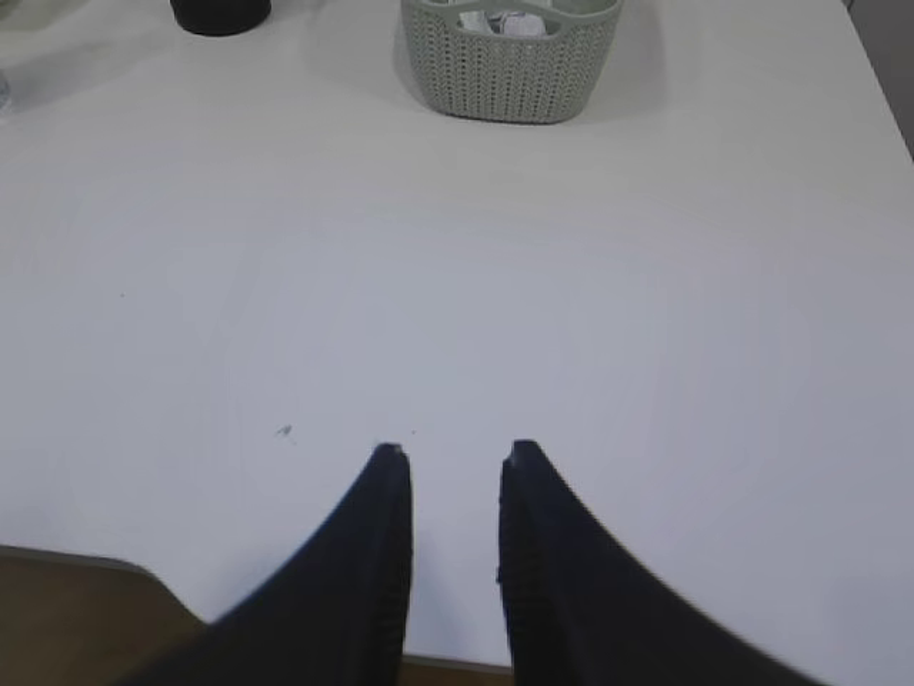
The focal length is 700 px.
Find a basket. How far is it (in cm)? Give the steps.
Pixel: (516, 79)
Endpoints: (412, 62), (604, 62)
Size in pixels = 604 - 412 = 192 px
True size ≈ 13.2 cm
Distance = focal length × true size / size in pixels = 700 × 13.2 / 192 = 48.1 cm
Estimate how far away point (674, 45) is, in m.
0.58
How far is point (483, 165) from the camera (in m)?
0.49
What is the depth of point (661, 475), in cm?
34.9
